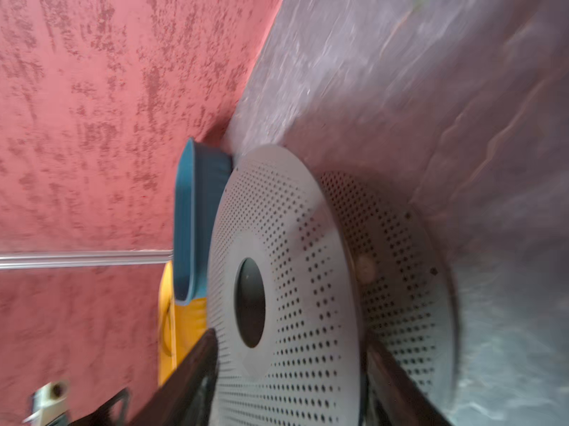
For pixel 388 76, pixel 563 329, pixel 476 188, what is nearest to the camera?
pixel 563 329

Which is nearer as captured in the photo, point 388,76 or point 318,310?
point 318,310

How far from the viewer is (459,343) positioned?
0.12 metres

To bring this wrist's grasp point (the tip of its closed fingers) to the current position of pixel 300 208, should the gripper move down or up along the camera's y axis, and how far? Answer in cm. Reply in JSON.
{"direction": "up", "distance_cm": 5.1}

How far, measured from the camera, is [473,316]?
0.12 m

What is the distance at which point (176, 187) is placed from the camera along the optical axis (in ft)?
1.57

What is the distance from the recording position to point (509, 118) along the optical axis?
0.11 metres

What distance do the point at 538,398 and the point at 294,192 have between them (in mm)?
126

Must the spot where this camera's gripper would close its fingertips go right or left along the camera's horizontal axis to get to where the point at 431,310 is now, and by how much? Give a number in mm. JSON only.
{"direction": "right", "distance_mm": 80}

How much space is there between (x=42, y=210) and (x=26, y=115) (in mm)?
297

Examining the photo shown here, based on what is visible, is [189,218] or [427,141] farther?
[189,218]

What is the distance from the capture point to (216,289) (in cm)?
21.2

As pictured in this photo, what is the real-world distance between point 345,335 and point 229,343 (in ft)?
0.38

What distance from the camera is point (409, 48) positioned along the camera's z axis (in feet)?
0.48

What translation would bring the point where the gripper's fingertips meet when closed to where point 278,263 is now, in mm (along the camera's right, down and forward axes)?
(-2, -23, 36)

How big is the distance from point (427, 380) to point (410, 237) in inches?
2.79

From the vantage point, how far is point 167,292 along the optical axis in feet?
1.82

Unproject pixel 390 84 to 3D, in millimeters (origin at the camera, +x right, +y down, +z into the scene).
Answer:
(70, -80, 157)

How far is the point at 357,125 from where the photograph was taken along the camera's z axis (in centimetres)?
17.9

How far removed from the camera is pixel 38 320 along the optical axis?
0.68 m

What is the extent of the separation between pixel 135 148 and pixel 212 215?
254 millimetres

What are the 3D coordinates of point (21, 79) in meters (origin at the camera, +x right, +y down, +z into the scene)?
(-0.357, -0.170, 0.318)

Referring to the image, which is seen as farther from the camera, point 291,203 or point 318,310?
point 291,203

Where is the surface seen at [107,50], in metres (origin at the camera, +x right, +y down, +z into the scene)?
(-0.237, -0.204, 0.314)

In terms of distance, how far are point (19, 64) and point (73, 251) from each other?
64.2 cm

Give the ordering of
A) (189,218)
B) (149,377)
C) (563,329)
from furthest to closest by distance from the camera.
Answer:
(149,377), (189,218), (563,329)

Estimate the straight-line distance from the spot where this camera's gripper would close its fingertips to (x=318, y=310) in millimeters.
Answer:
20
